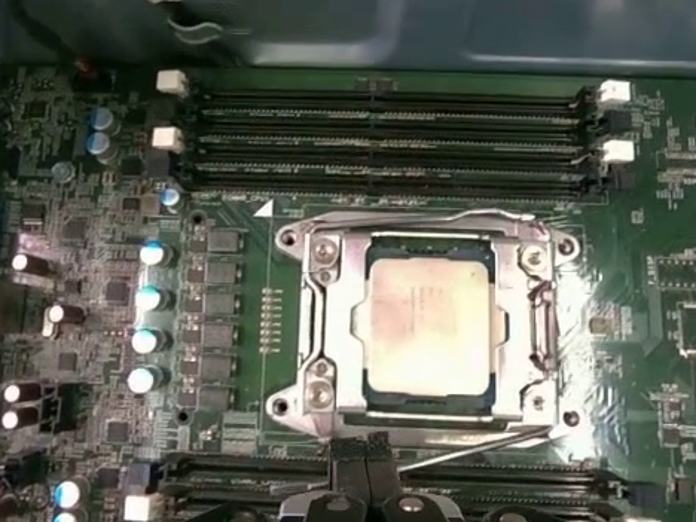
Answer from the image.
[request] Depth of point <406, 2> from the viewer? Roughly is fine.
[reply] Somewhere near 172 millimetres.
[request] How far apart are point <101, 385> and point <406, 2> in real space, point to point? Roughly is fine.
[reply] Just about 156 millimetres.
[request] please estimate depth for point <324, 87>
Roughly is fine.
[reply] Depth: 209 millimetres.
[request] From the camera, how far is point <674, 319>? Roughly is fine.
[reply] Depth: 200 millimetres.
